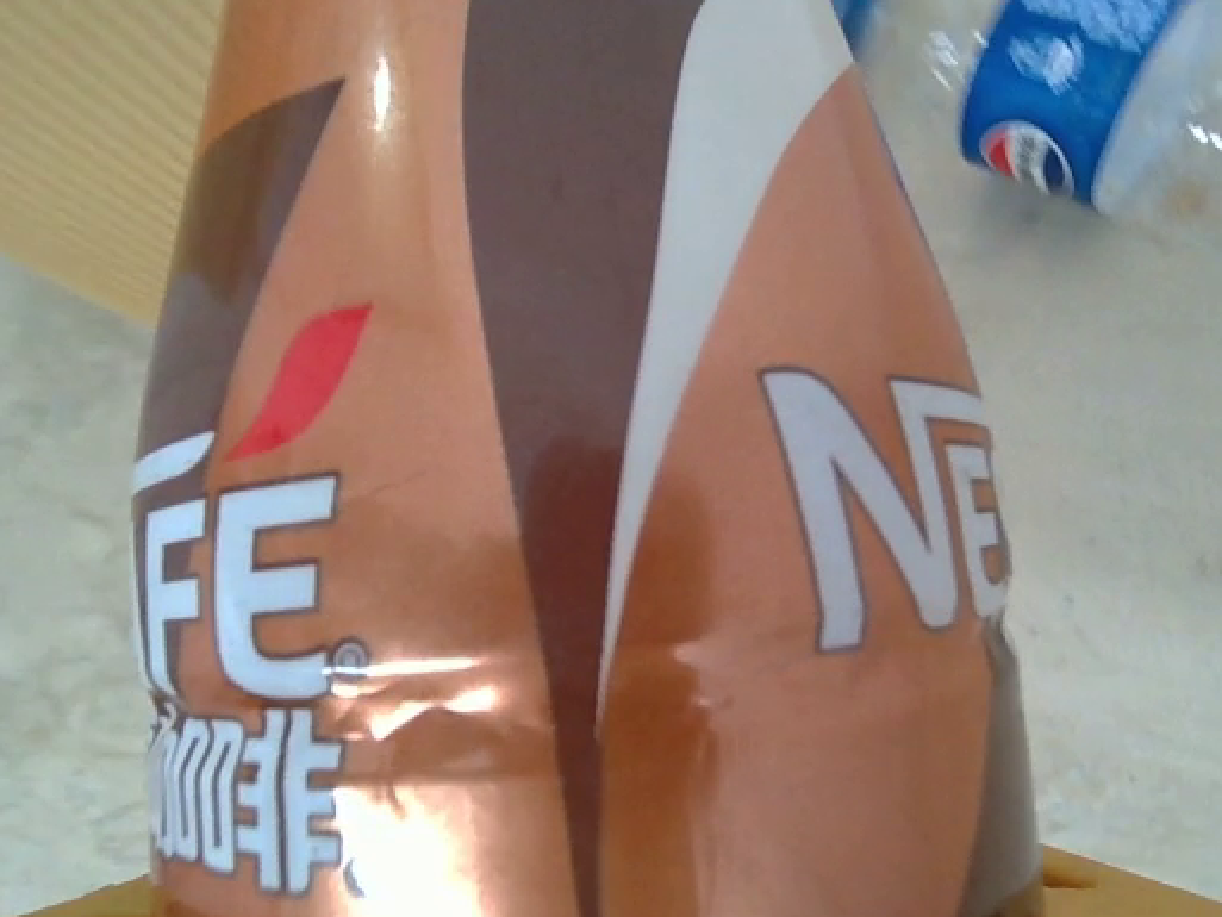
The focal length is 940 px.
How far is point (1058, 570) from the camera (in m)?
0.252
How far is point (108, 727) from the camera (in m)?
0.343
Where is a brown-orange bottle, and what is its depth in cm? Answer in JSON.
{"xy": [591, 751], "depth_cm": 5.4}
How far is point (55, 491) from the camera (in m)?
0.389
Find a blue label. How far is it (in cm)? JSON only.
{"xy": [1077, 32], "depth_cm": 23.1}
